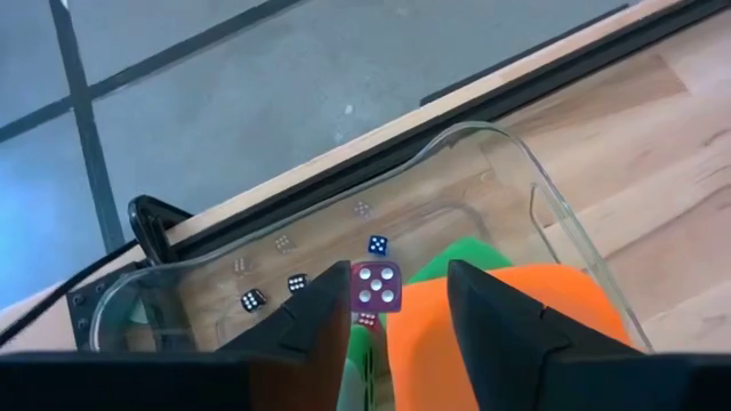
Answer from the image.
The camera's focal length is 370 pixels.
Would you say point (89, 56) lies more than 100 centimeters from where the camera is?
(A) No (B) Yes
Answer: B
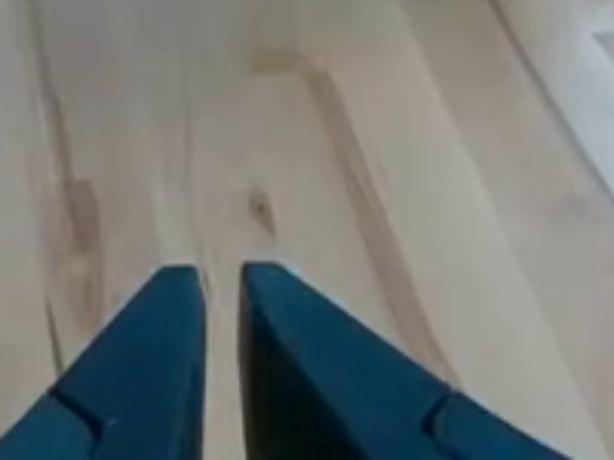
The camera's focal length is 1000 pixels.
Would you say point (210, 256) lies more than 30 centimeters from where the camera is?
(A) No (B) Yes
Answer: B
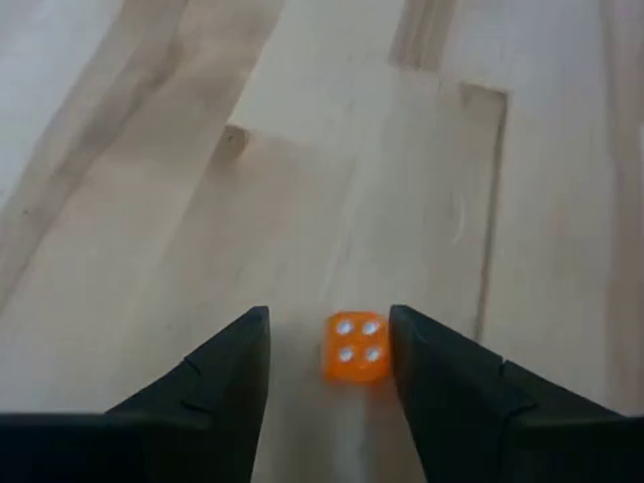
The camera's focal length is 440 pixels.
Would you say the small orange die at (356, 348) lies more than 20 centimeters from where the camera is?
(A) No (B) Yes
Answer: A
